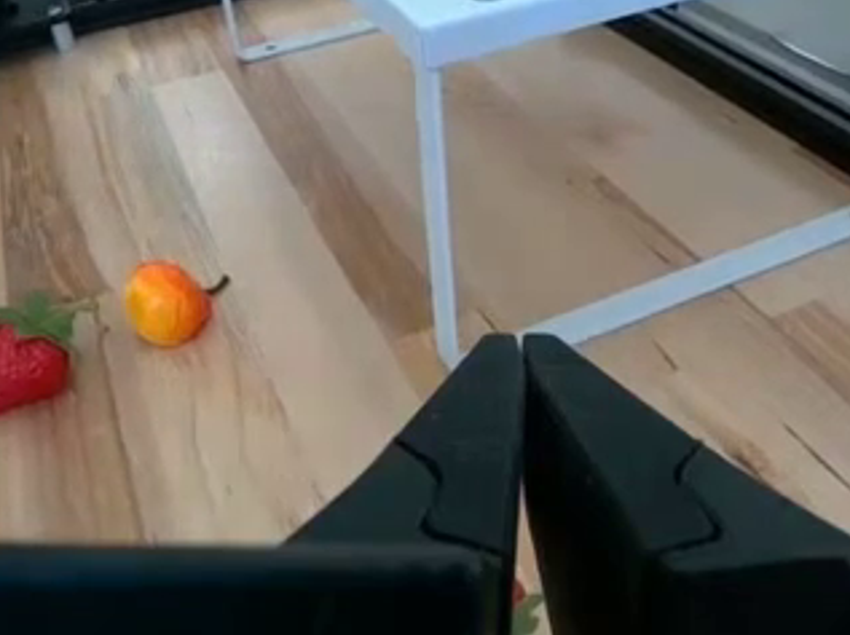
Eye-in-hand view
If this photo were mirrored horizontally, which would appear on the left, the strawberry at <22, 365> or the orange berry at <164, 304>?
The orange berry.

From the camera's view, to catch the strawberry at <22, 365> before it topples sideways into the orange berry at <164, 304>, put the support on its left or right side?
Right.

